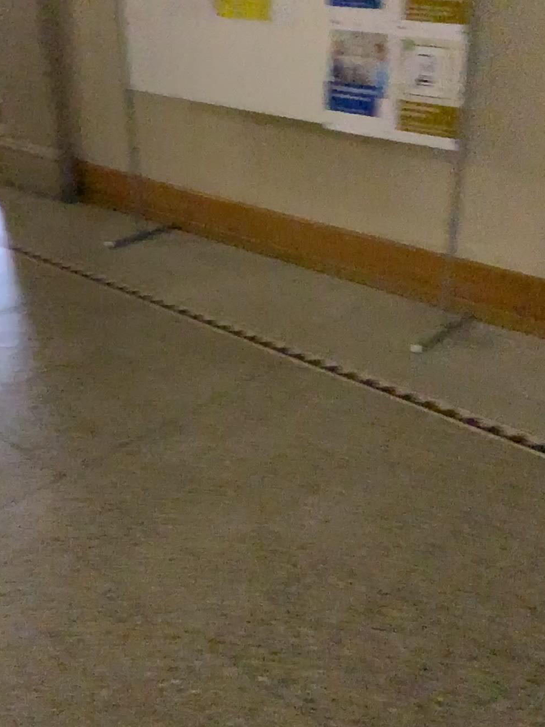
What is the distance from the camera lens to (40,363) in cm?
328

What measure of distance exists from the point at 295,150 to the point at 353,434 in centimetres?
176

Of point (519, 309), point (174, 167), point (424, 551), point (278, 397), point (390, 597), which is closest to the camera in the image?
point (390, 597)

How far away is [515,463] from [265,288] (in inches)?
64.5

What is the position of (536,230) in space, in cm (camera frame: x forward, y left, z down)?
(334, -101, -51)

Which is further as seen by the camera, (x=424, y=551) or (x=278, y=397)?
(x=278, y=397)

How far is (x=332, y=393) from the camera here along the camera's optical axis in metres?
3.04

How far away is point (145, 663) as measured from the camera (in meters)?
1.94

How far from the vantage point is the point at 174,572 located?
222cm

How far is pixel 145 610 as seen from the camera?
6.89 feet

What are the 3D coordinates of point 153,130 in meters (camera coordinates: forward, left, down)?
(4.67, 0.63, -1.24)

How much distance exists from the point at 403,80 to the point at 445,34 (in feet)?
0.78

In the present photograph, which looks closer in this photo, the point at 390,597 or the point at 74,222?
the point at 390,597

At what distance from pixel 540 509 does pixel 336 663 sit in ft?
2.64

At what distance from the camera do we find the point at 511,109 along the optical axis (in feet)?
10.7

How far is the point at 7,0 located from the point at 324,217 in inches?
91.5

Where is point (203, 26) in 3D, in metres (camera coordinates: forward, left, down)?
(3.81, 0.30, -1.47)

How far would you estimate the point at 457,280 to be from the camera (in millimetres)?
3655

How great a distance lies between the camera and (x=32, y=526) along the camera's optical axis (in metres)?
2.39

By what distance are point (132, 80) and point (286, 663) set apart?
3.14 m

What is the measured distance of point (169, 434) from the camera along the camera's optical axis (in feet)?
9.21

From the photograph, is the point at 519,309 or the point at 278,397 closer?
the point at 278,397

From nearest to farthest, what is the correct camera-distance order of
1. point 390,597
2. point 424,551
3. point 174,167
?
point 390,597
point 424,551
point 174,167
